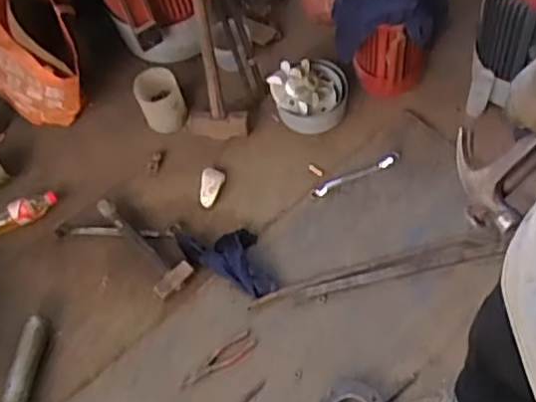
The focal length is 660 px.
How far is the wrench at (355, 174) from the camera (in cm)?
165.7
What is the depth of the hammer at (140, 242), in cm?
159.0
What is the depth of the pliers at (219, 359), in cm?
146.2
